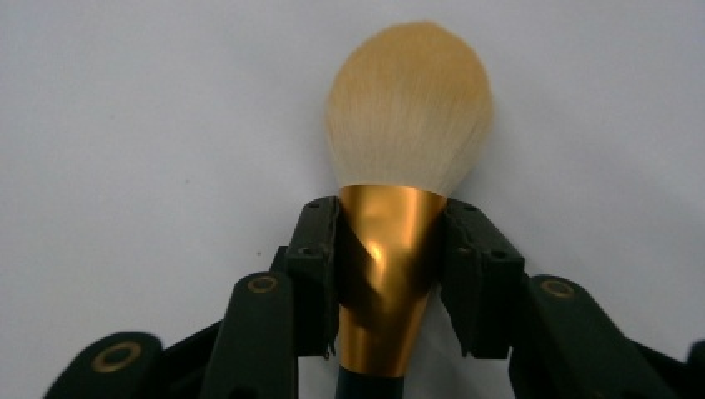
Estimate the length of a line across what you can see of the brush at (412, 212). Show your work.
True span ≈ 7.3 cm
Endpoints: (405, 24), (417, 336)
Span in the image = sqrt((417 - 405)^2 + (336 - 24)^2) = 312 px
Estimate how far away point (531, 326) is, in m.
0.06
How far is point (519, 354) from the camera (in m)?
0.07
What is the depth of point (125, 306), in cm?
10.7
